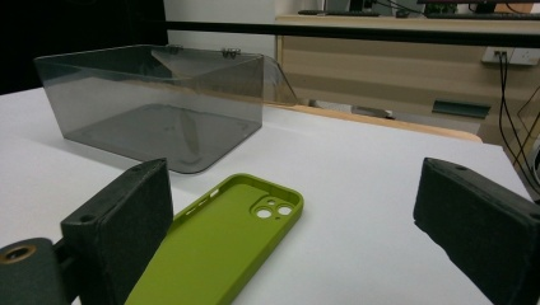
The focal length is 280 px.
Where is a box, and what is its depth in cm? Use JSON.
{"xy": [153, 104], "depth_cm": 25.7}
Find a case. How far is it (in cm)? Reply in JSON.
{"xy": [223, 244], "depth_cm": 19.8}
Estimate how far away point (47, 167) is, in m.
0.29
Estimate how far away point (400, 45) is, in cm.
121.5
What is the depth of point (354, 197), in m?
0.25
